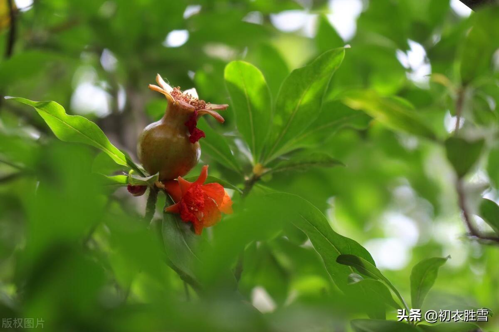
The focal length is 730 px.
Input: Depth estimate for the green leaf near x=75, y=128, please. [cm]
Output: About 37 cm
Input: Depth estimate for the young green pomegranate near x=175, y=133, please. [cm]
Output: About 39 cm
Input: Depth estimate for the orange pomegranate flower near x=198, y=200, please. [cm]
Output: About 37 cm
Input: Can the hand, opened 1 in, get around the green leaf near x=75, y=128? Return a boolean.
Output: True
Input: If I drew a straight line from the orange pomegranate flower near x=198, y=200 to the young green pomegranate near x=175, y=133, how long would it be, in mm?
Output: About 40 mm
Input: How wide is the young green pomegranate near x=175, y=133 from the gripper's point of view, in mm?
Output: About 28 mm
